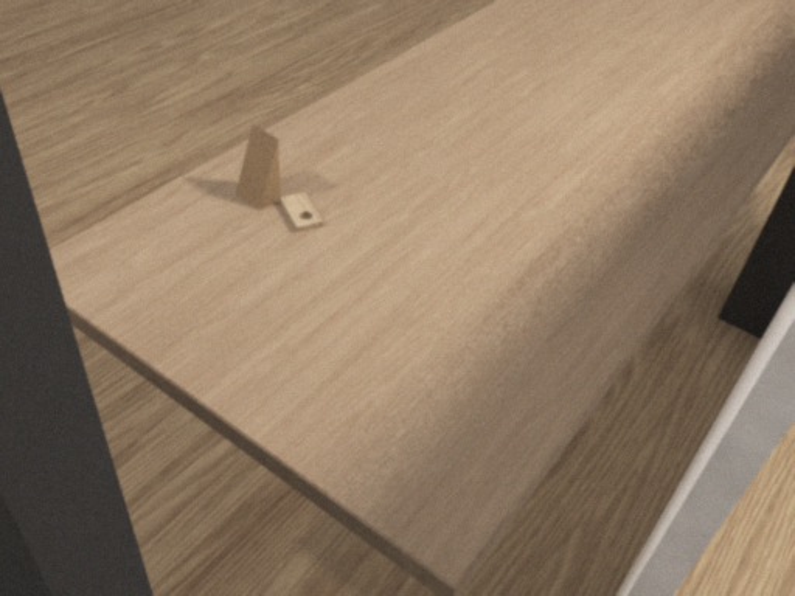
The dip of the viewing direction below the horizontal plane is 44°.
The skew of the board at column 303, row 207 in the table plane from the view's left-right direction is 65°.
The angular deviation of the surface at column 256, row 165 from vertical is 21°.
